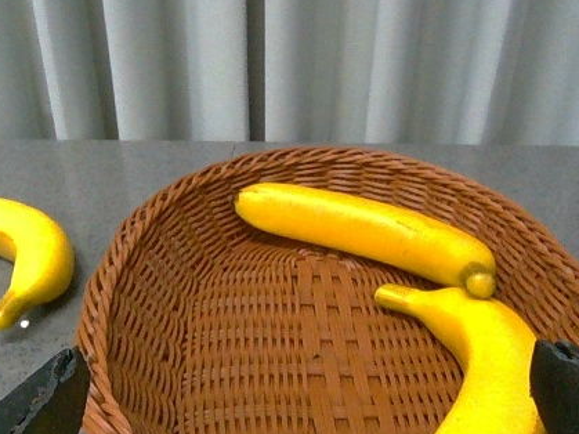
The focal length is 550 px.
**Question:** Which one is closer to the lens, point [241, 138] or point [202, 295], in this image?
**Answer:** point [202, 295]

**Question:** Please report the distance between the lens and point [190, 107]. [centimetres]
**Answer:** 64.5

**Question:** Which one is less deep in the scene, point [488, 232] or point [257, 120]?
**Answer:** point [488, 232]

**Question:** Say whether point [388, 379] sits closer to the lens than point [554, 173] does. Write 1 for yes and 0 for no.
**Answer:** 1

**Question:** Calculate the distance from point [257, 120] to point [202, 295]. [centimetres]
**Answer:** 34.5

**Question:** Roughly how far is point [388, 379] from point [190, 107] in the actual scene? [centimetres]
**Answer:** 44.4

